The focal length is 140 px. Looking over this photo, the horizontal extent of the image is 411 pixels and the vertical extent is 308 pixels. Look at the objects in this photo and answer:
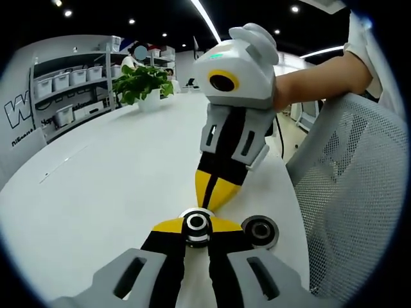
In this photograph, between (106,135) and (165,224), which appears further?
(106,135)

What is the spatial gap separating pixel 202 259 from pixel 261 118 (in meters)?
0.150

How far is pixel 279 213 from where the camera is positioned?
142 mm

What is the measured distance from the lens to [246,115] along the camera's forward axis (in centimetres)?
13.2

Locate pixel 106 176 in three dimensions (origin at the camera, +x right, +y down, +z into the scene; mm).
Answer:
(-179, 39, 210)

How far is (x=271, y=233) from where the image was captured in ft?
0.338

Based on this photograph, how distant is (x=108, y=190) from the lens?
181 millimetres

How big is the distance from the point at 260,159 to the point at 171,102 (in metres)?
0.984

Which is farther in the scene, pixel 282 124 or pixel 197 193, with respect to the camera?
pixel 282 124

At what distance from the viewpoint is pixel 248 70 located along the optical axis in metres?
0.084

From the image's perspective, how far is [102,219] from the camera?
0.433ft

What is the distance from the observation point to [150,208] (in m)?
0.156

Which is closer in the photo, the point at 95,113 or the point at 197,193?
the point at 197,193

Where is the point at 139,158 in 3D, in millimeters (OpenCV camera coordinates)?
(-132, 4, 266)

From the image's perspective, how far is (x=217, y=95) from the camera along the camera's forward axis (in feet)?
0.419

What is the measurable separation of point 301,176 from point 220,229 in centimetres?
19.4

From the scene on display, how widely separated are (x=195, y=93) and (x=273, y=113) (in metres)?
1.638
